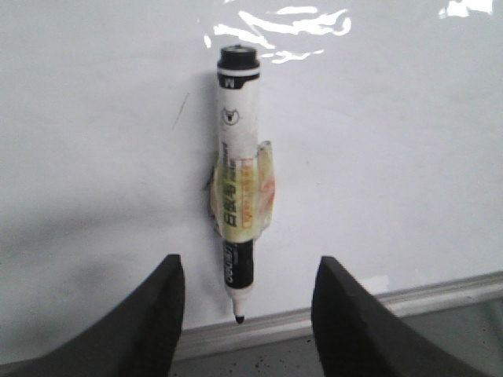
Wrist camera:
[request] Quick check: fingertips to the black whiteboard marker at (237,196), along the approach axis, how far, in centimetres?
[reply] 4.9 centimetres
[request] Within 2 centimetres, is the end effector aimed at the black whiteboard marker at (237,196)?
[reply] Yes
